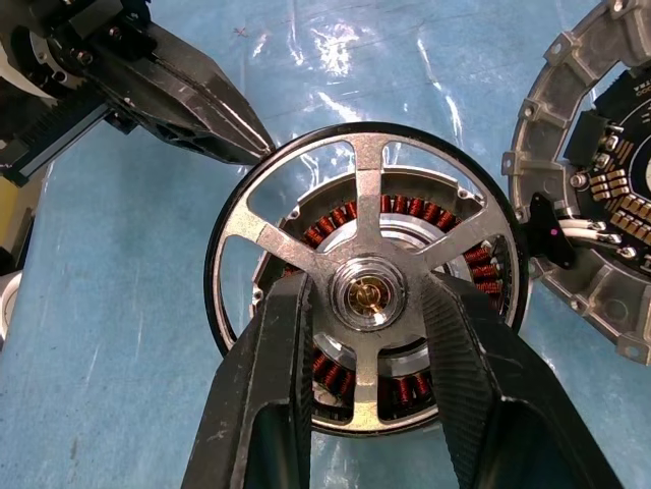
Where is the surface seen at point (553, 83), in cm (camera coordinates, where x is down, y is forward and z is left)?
(-4.6, 11.1, -6.6)

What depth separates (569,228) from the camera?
11.1 centimetres

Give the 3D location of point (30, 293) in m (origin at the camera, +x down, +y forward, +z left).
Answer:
(0.025, 0.206, 0.152)

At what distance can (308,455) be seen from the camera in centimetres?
6.9

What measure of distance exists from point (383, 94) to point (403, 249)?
0.141 m

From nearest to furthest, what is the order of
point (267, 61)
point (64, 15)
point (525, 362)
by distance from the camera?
point (525, 362) < point (64, 15) < point (267, 61)

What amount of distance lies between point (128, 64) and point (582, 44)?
0.133 m

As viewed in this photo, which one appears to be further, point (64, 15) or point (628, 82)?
point (64, 15)

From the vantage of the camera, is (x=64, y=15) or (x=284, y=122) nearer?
(x=64, y=15)

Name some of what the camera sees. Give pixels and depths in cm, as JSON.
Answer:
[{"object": "spoked rotor", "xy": [366, 295], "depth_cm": 10.0}]

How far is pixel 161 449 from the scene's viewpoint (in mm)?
160

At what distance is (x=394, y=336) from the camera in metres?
0.101

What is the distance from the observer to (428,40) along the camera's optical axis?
8.75 inches

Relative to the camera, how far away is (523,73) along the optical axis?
0.660 feet

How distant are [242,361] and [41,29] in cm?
12.8

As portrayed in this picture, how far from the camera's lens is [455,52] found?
0.215 m

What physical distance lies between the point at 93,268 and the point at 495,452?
0.203 metres

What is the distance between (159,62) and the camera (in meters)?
0.128
